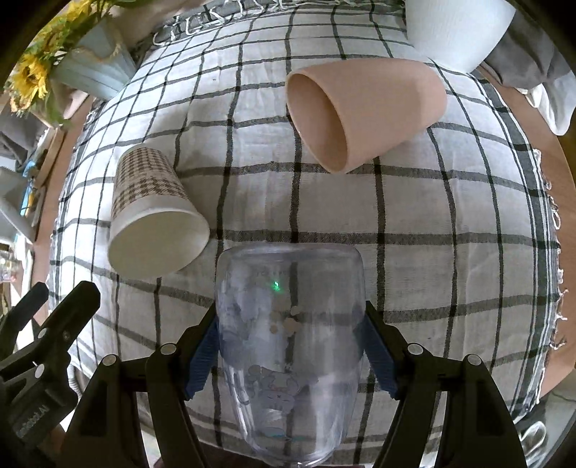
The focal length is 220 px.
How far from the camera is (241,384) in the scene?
86mm

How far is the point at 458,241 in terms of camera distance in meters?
0.132

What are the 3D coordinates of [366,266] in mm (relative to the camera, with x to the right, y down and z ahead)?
(51, 13, 141)

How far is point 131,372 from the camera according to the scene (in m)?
0.061

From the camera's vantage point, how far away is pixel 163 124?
0.193m

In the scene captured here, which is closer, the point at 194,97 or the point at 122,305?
the point at 122,305

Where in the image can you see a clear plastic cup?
(288, 317)

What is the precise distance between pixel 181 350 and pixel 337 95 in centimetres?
13.4

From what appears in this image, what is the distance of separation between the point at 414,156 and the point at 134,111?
1.150 ft

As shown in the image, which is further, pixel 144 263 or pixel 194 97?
pixel 194 97

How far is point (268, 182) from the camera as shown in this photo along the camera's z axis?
0.526 feet

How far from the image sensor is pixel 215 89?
0.619 feet

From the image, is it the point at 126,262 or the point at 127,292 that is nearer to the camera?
the point at 126,262

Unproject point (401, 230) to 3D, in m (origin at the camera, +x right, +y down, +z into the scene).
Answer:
(0.078, -0.012, 0.141)

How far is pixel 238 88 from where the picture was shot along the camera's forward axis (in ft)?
0.601

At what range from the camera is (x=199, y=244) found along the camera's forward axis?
15.2 cm

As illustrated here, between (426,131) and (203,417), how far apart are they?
12.43 inches

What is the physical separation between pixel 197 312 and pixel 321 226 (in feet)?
0.369
